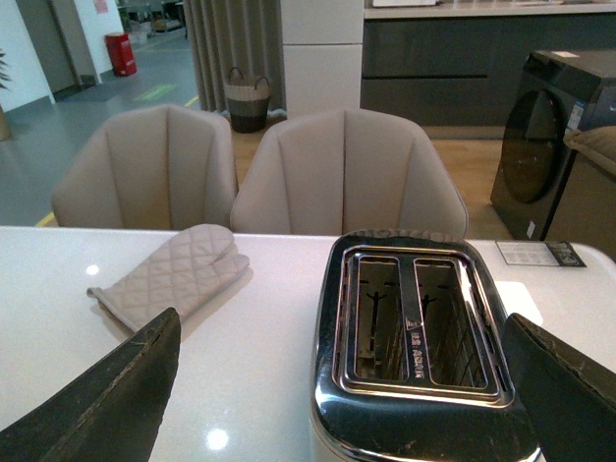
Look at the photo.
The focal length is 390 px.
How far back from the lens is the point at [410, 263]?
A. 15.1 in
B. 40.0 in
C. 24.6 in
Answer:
A. 15.1 in
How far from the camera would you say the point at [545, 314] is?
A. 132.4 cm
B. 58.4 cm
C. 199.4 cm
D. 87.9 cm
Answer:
B. 58.4 cm
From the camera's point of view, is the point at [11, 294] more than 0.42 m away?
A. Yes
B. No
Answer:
A. Yes
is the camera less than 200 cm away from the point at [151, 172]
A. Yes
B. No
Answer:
A. Yes
